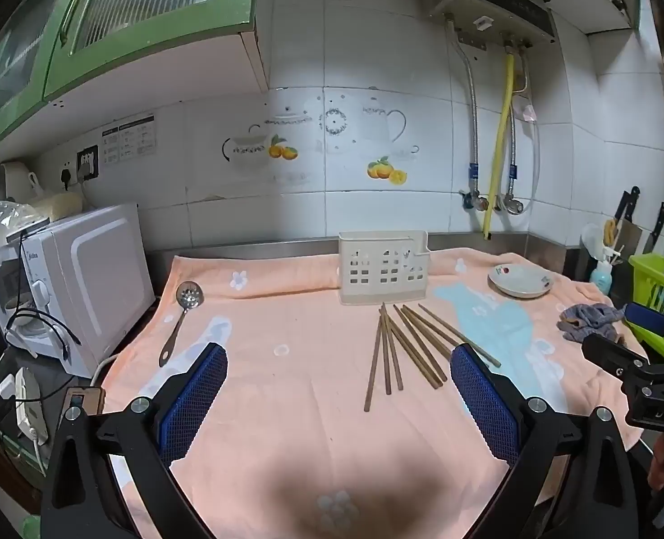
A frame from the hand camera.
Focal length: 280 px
In terms of distance to the camera, between the slotted metal spoon at pixel (x=180, y=321) and the pink towel at pixel (x=291, y=427) the larger belongs to the slotted metal spoon.
The distance between the lens and the spot at (x=317, y=269) is 24.6 inches.
Straight-line distance, the spot at (x=149, y=408) to the pink towel at pixel (x=291, y=427): 10.4 inches.
Measured in 3D, the distance from the spot at (x=364, y=287) to the slotted metal spoon at pixel (x=180, y=321) is 15.2 inches.
From the viewpoint of this photo, the spot at (x=278, y=406) is 12.5 inches away.
